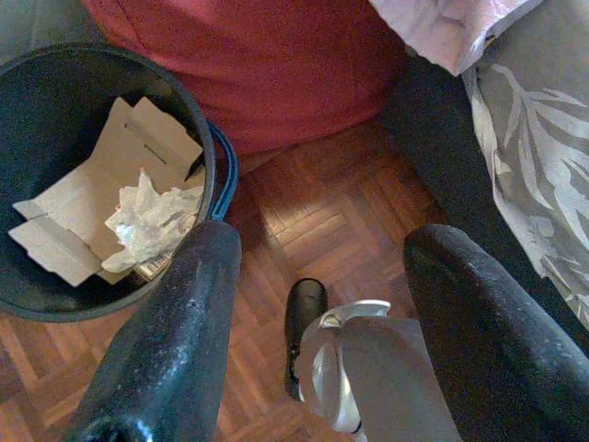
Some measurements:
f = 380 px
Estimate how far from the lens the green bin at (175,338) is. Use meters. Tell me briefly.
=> I can't find the green bin in this picture.
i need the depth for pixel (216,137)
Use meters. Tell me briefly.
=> About 0.479 m.
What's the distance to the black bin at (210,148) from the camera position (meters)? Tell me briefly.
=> About 0.378 m from the camera.
